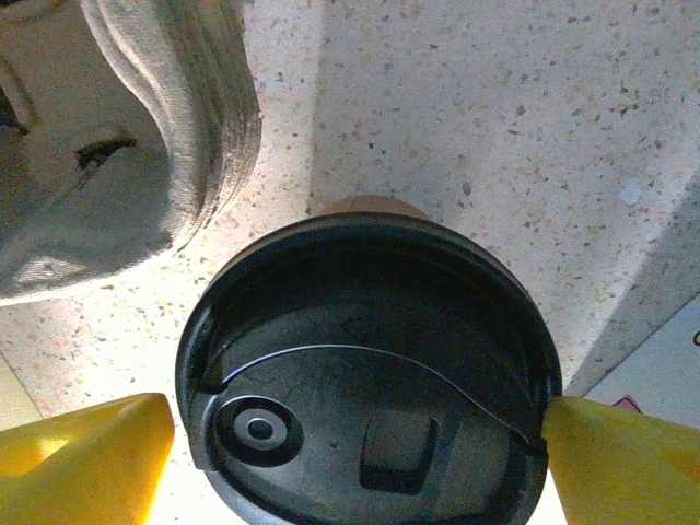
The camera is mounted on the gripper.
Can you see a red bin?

no

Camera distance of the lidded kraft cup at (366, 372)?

8.0 centimetres

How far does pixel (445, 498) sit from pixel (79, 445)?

7.2 centimetres

